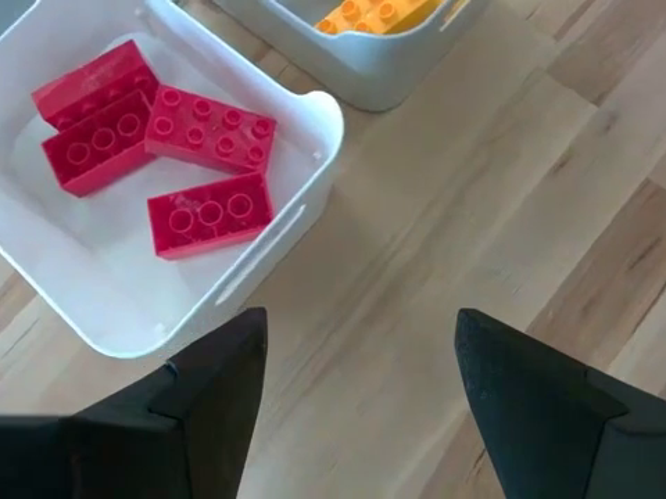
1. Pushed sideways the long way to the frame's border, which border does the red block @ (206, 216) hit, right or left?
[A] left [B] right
B
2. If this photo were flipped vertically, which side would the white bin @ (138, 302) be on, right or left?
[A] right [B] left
B
